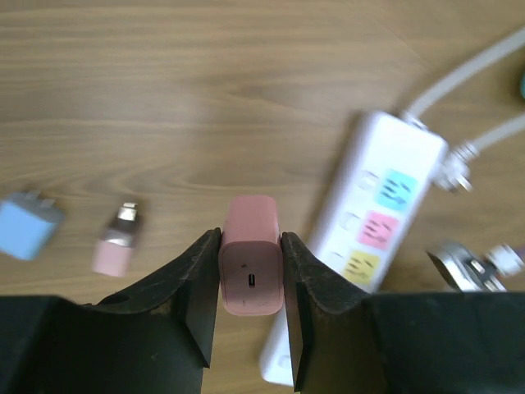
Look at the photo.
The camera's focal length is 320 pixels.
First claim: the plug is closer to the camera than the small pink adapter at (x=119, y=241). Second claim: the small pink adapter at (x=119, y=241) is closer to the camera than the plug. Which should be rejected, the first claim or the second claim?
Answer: the second claim
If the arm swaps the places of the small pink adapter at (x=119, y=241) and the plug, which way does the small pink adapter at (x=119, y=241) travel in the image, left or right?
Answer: right
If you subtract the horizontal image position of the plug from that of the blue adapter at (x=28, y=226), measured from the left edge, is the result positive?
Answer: no
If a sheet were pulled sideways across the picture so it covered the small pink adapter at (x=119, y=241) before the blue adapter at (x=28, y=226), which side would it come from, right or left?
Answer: right
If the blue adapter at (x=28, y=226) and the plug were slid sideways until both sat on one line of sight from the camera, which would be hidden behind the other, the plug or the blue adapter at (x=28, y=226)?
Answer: the blue adapter
